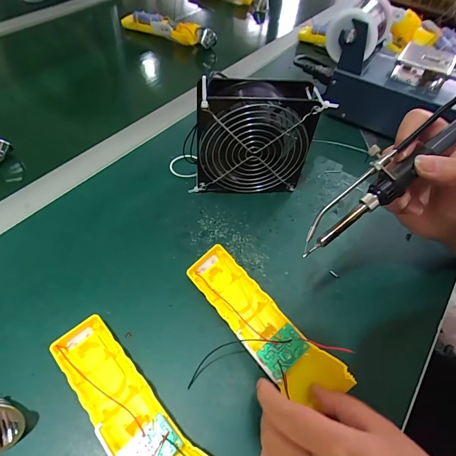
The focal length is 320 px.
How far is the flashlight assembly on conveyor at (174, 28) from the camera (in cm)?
64.5
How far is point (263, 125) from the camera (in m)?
0.330
